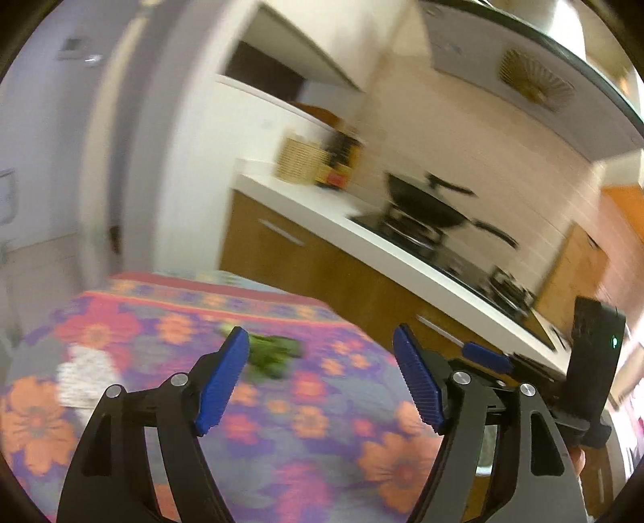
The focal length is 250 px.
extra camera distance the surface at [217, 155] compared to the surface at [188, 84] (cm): 20.4
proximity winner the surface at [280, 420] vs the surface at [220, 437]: surface at [220, 437]
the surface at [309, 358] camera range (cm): 32.8
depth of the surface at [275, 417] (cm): 23.2
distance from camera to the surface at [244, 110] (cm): 55.7
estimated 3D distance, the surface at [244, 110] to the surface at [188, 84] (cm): 20.3
